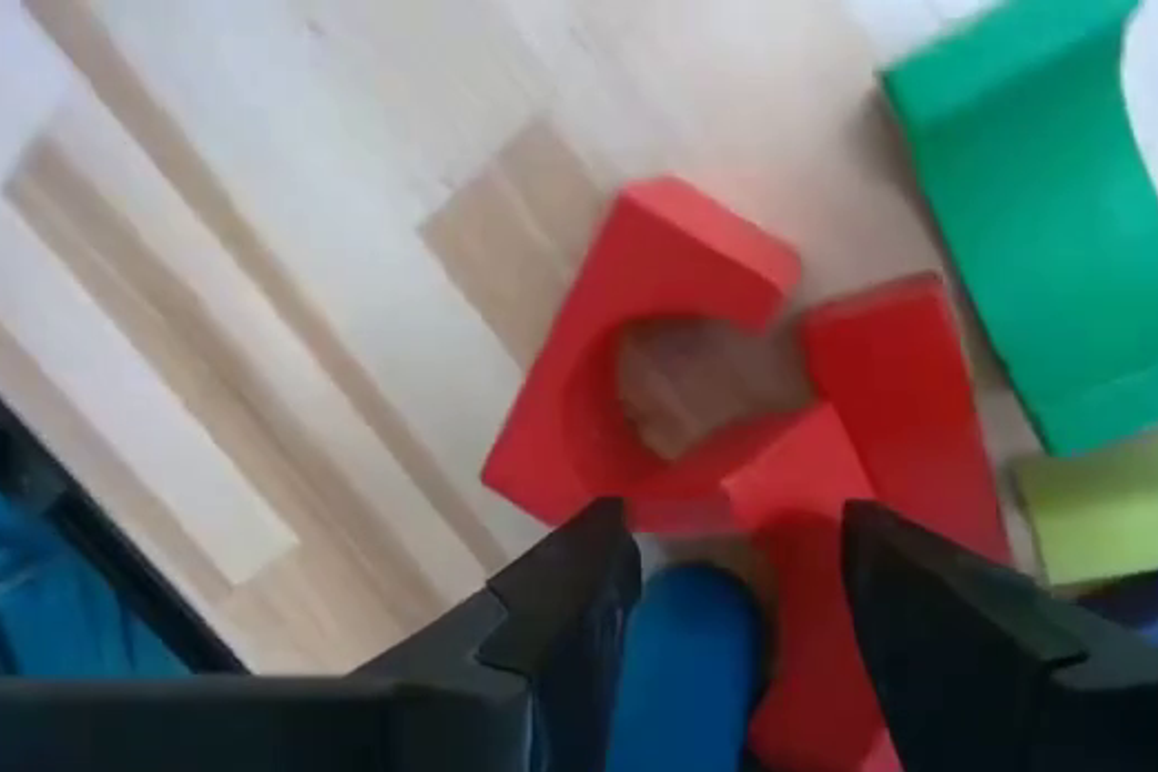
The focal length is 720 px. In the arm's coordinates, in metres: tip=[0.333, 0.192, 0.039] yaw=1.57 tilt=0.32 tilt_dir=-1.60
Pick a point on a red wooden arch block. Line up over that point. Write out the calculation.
Red wooden arch block: pixel (575, 362)
Spot straight below the gripper: (740, 524)
Error right in the picture ≈ -0.030 m
Error up in the picture ≈ 0.021 m
Picture right, in the arm's axes = (cos(yaw), sin(yaw)) = (cos(1.57), sin(1.57)) = (0.001, 1.000)
Picture up, in the arm's axes = (-sin(yaw), cos(yaw)) = (-1.000, 0.001)
Move = error right × picture right + error up × picture up = -0.030 × (0.001, 1.000) + 0.021 × (-1.000, 0.001) = (-0.021, -0.030) m
Target = tip + move = (0.333, 0.192) + (-0.021, -0.030) = (0.312, 0.162) m
Distance to move = √((-0.021)² + (-0.030)²) = 0.037 m
Lined up before the move (within 0.02 m)? 0.037 ≥ 0.02, so no
